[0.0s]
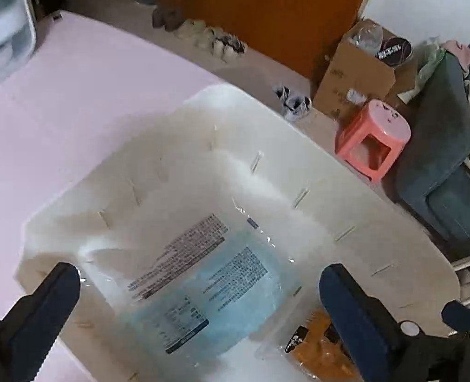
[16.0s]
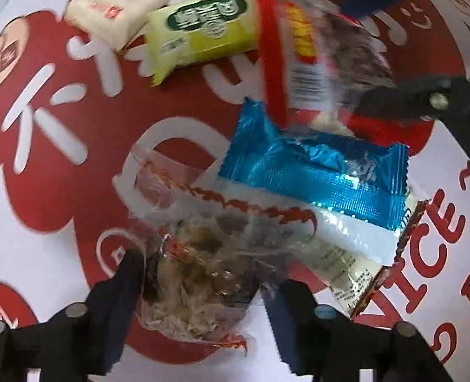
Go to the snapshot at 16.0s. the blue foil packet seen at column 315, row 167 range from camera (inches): 4.0
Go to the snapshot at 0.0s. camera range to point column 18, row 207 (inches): 9.6
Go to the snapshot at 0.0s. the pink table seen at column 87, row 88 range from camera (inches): 13.5
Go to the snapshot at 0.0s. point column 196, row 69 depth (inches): 15.6
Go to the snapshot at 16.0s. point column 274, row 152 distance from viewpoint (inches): 4.1
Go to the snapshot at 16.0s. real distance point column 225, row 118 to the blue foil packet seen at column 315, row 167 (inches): 2.3
